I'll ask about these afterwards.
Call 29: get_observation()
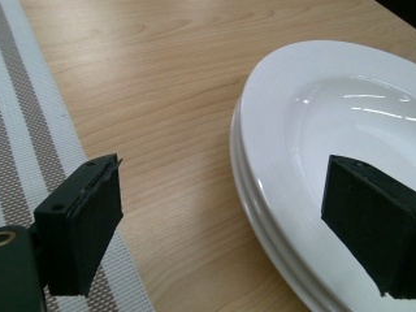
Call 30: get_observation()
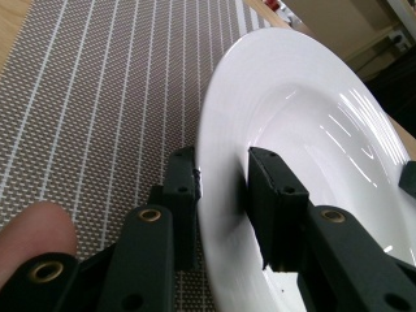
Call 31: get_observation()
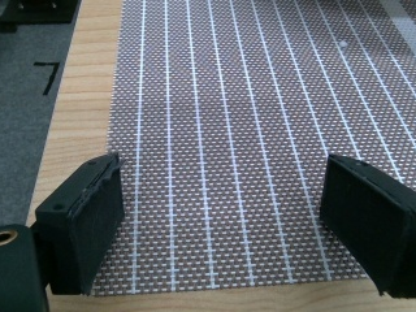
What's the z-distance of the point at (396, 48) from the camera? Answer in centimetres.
14.9
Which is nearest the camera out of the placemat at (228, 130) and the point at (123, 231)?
point at (123, 231)
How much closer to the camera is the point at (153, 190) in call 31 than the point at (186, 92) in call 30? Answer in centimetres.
7.2
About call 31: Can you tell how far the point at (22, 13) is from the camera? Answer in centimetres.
112.6
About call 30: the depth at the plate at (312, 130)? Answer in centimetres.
19.6
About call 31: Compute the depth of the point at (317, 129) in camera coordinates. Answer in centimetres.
12.2
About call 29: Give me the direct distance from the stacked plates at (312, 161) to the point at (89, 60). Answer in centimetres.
18.4
